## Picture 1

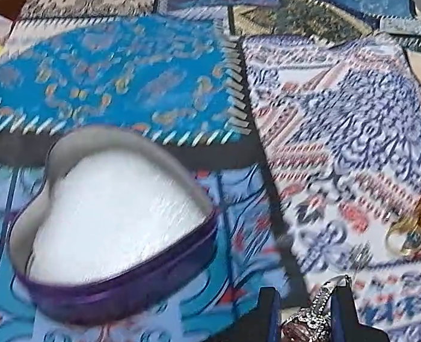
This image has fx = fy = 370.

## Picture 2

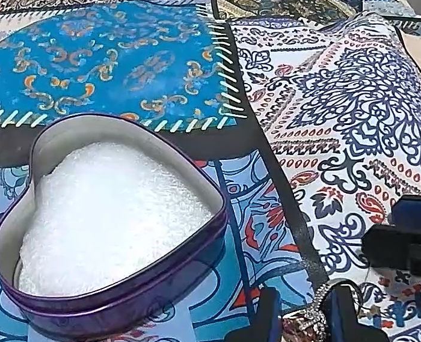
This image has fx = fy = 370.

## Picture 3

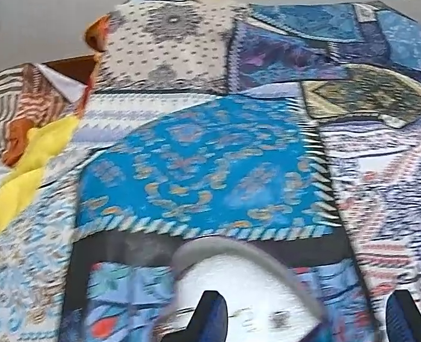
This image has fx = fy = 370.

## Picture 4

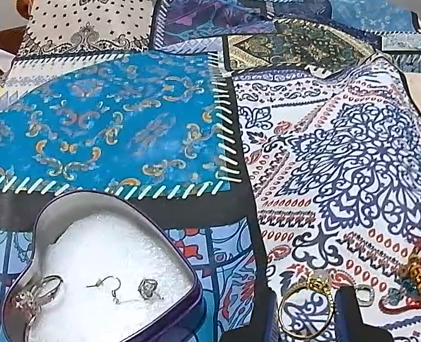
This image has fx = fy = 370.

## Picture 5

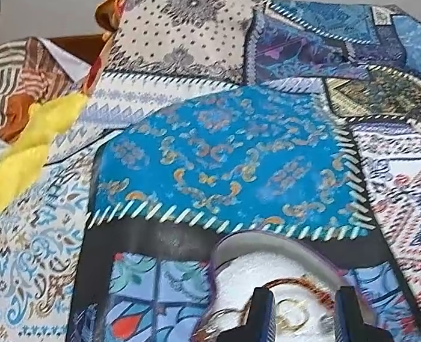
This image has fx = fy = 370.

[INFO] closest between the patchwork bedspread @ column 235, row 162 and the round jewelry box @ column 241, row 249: the round jewelry box
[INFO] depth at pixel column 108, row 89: 53.6cm
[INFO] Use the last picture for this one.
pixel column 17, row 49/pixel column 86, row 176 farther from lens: pixel column 17, row 49
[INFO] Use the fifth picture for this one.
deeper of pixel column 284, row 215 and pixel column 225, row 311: pixel column 284, row 215
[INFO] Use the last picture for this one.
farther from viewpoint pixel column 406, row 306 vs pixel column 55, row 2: pixel column 55, row 2
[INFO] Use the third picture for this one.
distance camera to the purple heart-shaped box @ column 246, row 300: 21.4cm
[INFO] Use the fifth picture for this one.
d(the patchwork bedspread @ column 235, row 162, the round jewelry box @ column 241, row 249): 10.5cm
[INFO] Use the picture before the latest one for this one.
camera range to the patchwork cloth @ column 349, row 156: 21.7cm
